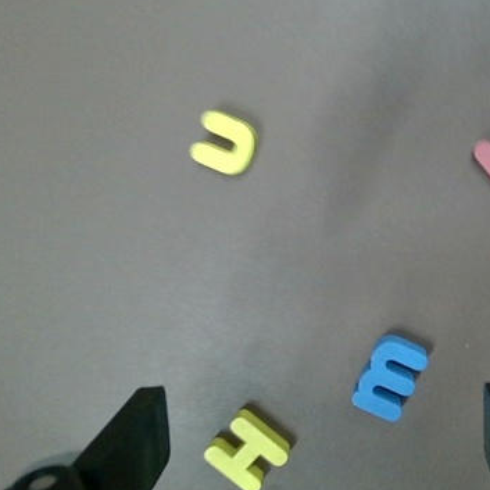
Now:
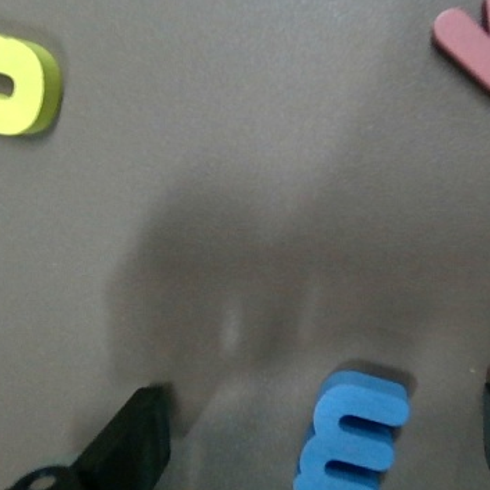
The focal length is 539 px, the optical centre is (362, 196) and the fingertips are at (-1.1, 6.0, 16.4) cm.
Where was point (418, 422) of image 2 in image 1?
[431, 371]
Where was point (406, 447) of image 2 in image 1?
[421, 385]
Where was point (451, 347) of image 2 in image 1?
[457, 329]
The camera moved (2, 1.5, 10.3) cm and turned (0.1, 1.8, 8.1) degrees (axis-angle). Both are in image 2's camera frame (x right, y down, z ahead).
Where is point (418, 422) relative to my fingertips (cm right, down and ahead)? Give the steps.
Match in image 1: (431, 371)
Lens distortion: small
Without the rotation = (431, 371) rotated by (-0.1, -1.8, -8.1) degrees = (438, 361)
Disparity in y = 361 - 422 = -61 px
Pixels from centre = 361 - 196 = 165 px
Depth = (focal length * move down - pixels from centre * move ahead) / disparity = (539 * 1.5 - 165 * 10.3) / (-61) = (808.5 - 1699.5) / (-61) = -891 / (-61) = 14.6 cm
Right of the camera = (x - centre x) * depth / focal length = (418 - 362) * 14.6 / 539 = 1.5 cm
Down from the camera = (y - centre y) * depth / focal length = (422 - 196) * 14.6 / 539 = 6.1 cm
Offset = (right, down, depth) - fingertips = (1.5, 6.1, 14.6) - (-1.1, 6.0, 16.4) = (2.6, 0.1, -1.8) cm
Would the fingertips close on that exact spot? maybe
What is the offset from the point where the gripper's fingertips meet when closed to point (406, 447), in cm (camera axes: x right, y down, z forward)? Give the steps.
Match in image 1: (421, 385)
Lens distortion: small
Without the rotation = (421, 385) rotated by (-0.1, -1.8, -8.1) degrees = (430, 376)
Disparity in y = 376 - 447 = -71 px
Pixels from centre = 376 - 196 = 180 px
Depth = (focal length * move down - pixels from centre * move ahead) / disparity = (539 * 1.5 - 180 * 10.3) / (-71) = (808.5 - 1854) / (-71) = -1045.5 / (-71) = 14.7 cm
Right of the camera = (x - centre x) * depth / focal length = (406 - 362) * 14.7 / 539 = 1.2 cm
Down from the camera = (y - centre y) * depth / focal length = (447 - 196) * 14.7 / 539 = 6.8 cm
Offset = (right, down, depth) - fingertips = (1.2, 6.8, 14.7) - (-1.1, 6.0, 16.4) = (2.3, 0.8, -1.7) cm
Would the fingertips close on that exact spot? maybe
